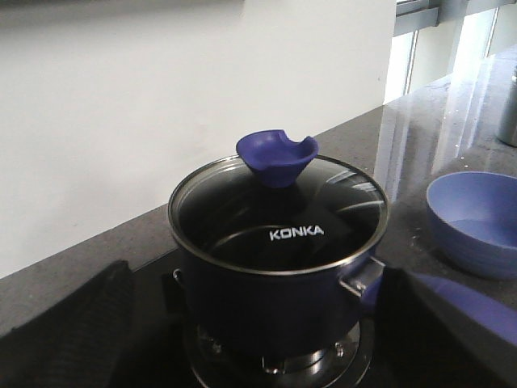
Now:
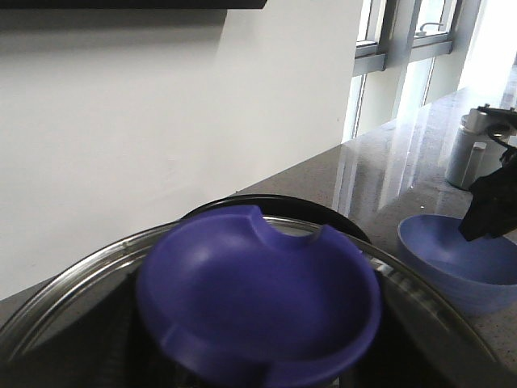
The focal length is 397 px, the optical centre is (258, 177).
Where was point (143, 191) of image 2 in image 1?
[176, 156]
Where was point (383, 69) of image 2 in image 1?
[436, 24]
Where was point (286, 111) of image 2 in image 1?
[320, 71]
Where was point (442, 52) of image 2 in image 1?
[506, 2]
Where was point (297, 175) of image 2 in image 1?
[333, 137]
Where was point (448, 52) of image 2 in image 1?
[513, 2]
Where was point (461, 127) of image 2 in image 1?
[514, 79]
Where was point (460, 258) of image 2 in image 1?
[501, 217]
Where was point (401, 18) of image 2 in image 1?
out of view
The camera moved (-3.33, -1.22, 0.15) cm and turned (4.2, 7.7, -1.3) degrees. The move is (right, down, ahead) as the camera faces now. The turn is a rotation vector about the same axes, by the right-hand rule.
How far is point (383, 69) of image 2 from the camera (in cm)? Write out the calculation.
Match in image 1: (436, 24)
Lens distortion: small
Corrected for the turn = (436, 24) rotated by (-4.2, -7.7, 1.3) degrees = (375, 66)
Disparity in x = 375 - 383 = -8 px, too small to triangulate
Depth ≈ 157.7 cm
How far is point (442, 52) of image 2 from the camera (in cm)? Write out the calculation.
Match in image 1: (506, 2)
Lens distortion: small
Corrected for the turn = (506, 2) rotated by (-4.2, -7.7, 1.3) degrees = (435, 51)
Disparity in x = 435 - 442 = -7 px, too small to triangulate
Depth ≈ 201.3 cm
